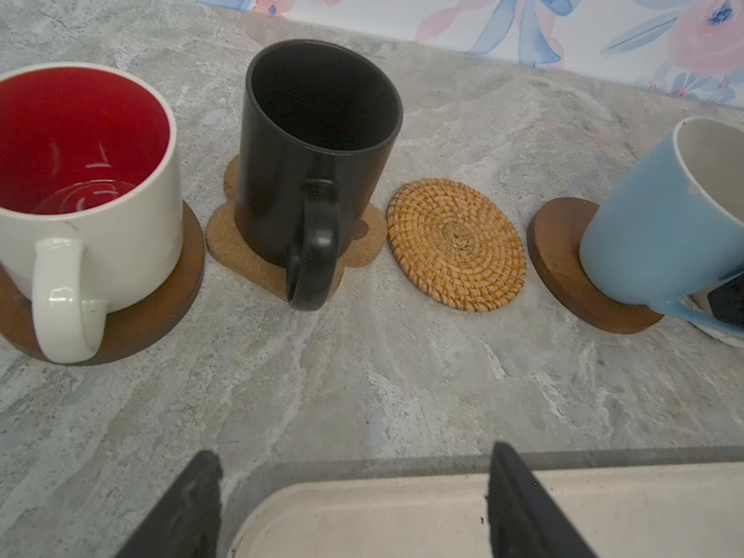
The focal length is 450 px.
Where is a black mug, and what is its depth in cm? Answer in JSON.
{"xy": [272, 181], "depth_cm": 22.1}
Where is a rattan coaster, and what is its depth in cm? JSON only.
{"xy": [457, 244], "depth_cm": 31.8}
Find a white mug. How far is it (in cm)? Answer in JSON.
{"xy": [133, 221], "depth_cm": 18.0}
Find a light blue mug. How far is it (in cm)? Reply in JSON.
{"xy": [643, 234], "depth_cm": 27.2}
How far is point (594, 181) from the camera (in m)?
0.411
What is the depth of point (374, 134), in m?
0.250
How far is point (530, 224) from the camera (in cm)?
35.3
